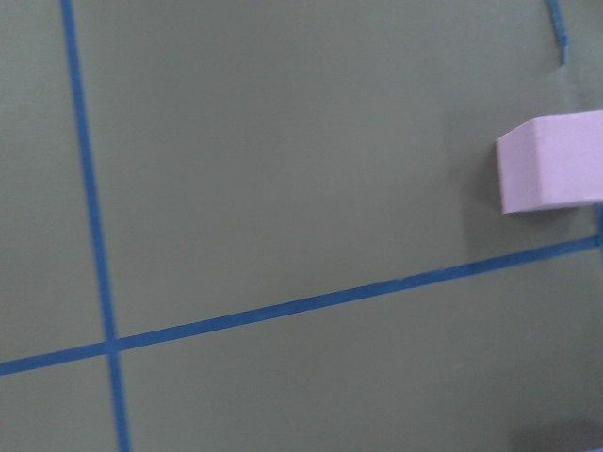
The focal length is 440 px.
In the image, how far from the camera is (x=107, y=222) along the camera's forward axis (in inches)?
13.13

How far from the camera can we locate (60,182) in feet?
1.092

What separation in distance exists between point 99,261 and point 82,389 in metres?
0.096

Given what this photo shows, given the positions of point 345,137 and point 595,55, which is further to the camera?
point 595,55

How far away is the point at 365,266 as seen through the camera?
33.7 cm

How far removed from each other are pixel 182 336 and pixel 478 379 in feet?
0.763

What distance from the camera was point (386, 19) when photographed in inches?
14.17

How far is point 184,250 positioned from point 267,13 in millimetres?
202

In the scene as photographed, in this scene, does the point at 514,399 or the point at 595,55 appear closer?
the point at 514,399

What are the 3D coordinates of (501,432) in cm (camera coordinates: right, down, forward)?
(15.8, 16.2, 34.4)

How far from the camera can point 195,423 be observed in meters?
0.327

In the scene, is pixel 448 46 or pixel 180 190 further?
pixel 448 46

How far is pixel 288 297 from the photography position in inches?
13.16

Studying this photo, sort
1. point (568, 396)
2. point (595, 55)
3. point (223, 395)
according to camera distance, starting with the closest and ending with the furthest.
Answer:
point (223, 395)
point (568, 396)
point (595, 55)

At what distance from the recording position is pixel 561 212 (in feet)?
1.172

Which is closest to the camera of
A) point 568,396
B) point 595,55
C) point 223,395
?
point 223,395

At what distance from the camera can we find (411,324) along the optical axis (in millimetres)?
337

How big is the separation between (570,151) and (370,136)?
14.1 centimetres

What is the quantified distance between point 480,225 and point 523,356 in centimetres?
11.0

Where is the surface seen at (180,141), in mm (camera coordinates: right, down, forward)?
(-94, -67, 340)

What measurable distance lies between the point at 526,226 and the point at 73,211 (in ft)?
1.167

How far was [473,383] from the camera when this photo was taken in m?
0.344

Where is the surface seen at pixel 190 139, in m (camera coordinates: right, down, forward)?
(-0.086, -0.069, 0.341)
